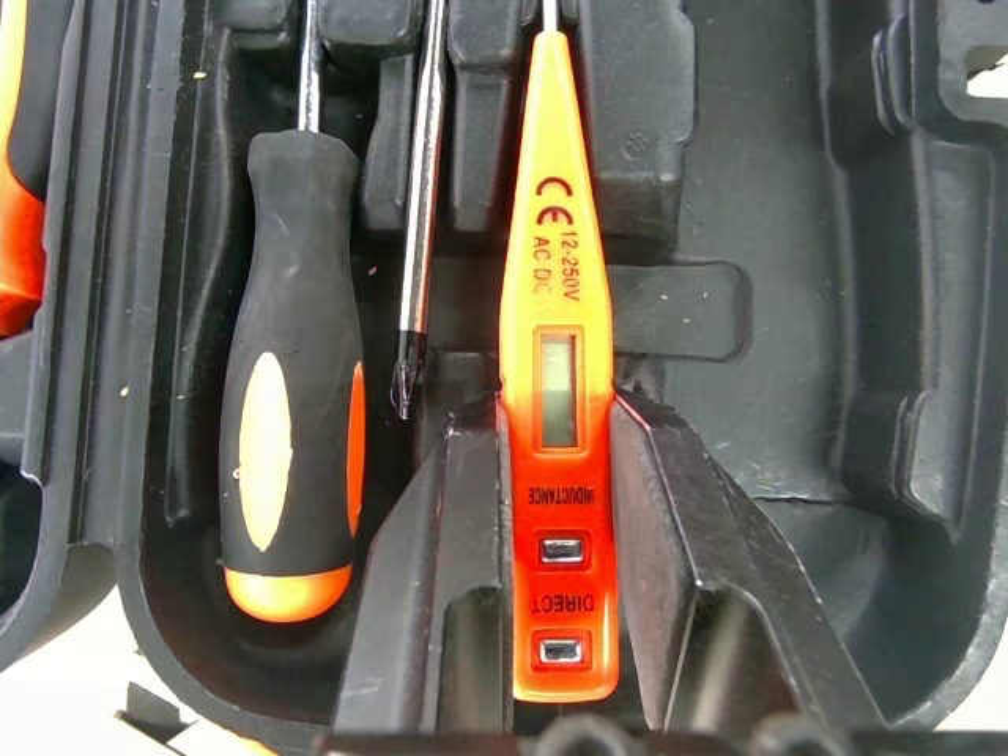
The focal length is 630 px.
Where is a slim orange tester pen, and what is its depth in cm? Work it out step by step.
Pixel: (550, 301)
Edges: (500, 352), (614, 350)
Apparent size = √((614 - 500)² + (352 - 350)²) = 114 px
True size ≈ 1.7 cm
Depth = focal length · true size / apparent size = 630 · 1.7 / 114 = 9.4 cm
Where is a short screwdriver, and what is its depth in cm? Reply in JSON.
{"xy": [290, 457], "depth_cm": 10.2}
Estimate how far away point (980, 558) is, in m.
0.097
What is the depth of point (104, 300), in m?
0.103
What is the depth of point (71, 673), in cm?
12.7
